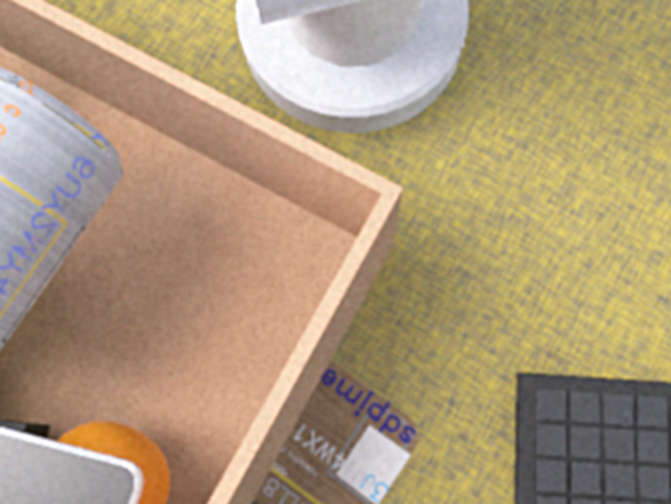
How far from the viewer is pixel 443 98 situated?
513 millimetres

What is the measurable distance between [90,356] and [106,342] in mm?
11

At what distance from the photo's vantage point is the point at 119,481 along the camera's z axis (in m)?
0.386

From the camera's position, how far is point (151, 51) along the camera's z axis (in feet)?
1.728

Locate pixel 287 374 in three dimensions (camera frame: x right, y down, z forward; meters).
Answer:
(-0.021, 0.053, 0.360)

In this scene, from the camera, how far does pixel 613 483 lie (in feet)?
1.457

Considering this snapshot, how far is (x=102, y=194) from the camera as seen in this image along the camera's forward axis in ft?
1.280

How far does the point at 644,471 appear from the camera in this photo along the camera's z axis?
0.445 meters

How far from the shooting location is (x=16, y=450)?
1.286 feet

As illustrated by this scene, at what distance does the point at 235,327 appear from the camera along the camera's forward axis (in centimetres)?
48.3

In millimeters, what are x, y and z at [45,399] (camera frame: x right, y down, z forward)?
(-166, 84, 478)

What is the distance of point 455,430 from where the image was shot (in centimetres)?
46.9

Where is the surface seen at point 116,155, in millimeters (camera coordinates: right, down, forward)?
(-105, -46, 389)
